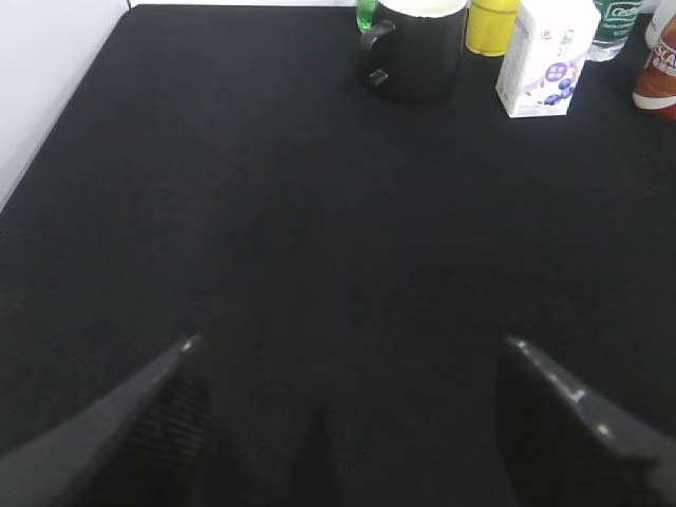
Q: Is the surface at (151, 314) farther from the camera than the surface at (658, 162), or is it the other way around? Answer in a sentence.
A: The surface at (658, 162) is the more distant one.
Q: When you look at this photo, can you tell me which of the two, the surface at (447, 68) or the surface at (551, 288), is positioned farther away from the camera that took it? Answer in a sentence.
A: The surface at (447, 68) sits farther back.
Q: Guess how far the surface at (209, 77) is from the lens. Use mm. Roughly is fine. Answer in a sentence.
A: The depth is 513 millimeters.
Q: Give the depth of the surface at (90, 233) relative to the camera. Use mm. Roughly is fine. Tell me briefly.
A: 377 millimeters, roughly.
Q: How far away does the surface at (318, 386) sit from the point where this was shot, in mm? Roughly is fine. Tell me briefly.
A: 301 millimeters, roughly.
